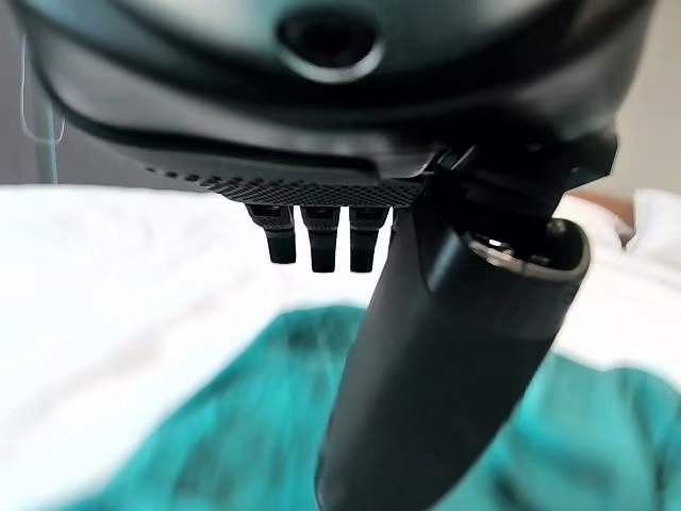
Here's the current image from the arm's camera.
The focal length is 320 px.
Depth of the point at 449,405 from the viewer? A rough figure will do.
3 inches

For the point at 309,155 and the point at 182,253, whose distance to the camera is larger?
the point at 182,253

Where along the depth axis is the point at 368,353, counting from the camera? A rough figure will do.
3 inches

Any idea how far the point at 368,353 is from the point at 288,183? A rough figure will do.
2 inches

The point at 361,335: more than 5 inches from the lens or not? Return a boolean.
false

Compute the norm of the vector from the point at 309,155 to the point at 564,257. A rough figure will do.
2 inches

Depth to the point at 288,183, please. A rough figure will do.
3 inches

